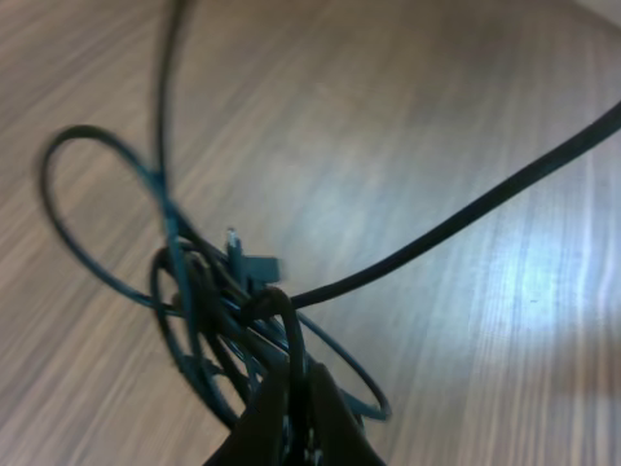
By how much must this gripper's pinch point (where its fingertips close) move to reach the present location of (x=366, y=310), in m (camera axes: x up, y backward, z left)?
(-0.027, -0.240, -0.047)

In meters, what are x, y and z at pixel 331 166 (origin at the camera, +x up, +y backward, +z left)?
(0.062, -0.391, -0.020)

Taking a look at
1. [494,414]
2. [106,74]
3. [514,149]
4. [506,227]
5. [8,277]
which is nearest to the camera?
[8,277]

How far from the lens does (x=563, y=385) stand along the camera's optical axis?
0.358 meters

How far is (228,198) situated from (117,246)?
0.304ft

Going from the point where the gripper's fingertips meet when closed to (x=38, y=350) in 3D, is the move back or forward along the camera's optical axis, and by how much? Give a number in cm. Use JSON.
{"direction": "forward", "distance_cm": 16.2}

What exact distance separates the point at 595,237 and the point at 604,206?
5.4cm

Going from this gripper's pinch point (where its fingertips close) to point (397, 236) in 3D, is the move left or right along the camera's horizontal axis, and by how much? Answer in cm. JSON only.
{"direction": "right", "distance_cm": 8.0}

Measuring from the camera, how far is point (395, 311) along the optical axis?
1.123 ft

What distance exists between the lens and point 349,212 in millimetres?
373

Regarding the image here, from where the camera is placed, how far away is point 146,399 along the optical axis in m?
0.263

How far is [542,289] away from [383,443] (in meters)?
0.220

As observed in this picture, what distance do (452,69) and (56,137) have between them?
437 mm

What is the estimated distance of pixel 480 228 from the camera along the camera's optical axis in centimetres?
41.0

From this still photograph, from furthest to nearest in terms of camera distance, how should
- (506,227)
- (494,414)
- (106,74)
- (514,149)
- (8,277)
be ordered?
(514,149), (506,227), (106,74), (494,414), (8,277)

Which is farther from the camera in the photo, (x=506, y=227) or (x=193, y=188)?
(x=506, y=227)

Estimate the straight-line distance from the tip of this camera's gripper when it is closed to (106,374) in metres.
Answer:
0.217

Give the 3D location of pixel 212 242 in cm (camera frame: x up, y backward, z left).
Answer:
(-0.7, -32.3, 7.6)

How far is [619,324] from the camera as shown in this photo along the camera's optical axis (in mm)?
408

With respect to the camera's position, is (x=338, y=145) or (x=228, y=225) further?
(x=338, y=145)

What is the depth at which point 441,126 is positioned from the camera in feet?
1.515

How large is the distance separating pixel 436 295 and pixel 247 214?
0.174 m

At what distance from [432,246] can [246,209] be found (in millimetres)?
166

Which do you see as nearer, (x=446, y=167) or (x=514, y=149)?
(x=446, y=167)

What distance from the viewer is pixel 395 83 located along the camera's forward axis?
0.471 meters

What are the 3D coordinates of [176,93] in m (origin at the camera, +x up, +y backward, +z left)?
(0.126, -0.377, 0.121)

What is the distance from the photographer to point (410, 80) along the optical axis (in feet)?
1.579
